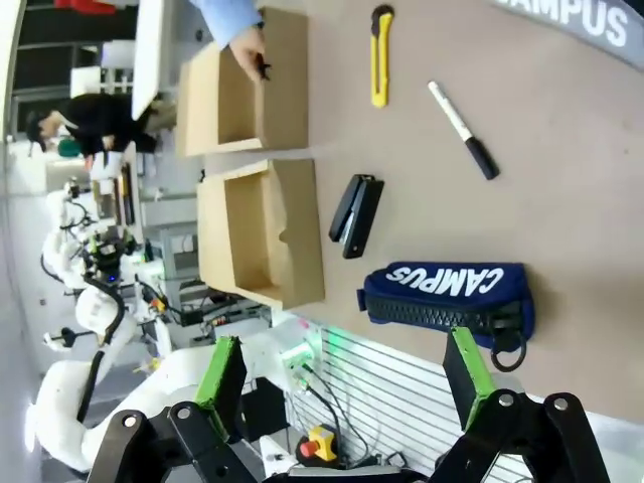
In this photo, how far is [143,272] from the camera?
2141 millimetres

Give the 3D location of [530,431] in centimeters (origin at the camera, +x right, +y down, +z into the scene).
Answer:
(5.9, 5.1, 8.2)

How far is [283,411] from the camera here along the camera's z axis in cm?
234.6

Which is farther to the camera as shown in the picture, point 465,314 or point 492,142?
point 492,142

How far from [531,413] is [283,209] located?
0.50 m

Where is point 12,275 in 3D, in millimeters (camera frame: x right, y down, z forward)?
(-4831, 409, 4269)

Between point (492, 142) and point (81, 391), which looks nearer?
point (492, 142)

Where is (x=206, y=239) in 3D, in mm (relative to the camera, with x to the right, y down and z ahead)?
(-260, -21, 808)

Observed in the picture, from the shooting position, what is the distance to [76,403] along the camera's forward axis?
679mm

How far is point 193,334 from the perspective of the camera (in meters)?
2.41

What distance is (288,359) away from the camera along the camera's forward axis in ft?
2.93

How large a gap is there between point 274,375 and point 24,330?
565.3cm

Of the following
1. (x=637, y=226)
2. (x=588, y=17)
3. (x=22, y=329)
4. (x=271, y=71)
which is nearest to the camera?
(x=588, y=17)

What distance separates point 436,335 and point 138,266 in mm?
2162

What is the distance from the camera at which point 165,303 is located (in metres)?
2.21

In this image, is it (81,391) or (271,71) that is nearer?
(271,71)

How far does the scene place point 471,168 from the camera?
0.38m

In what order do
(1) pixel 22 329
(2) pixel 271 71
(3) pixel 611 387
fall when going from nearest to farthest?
1. (3) pixel 611 387
2. (2) pixel 271 71
3. (1) pixel 22 329

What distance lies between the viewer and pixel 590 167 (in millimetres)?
272

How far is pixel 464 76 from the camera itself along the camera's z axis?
1.186 feet

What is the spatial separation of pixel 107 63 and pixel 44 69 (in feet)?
4.58

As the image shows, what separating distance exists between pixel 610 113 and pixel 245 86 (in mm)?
658

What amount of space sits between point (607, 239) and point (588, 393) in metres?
0.16
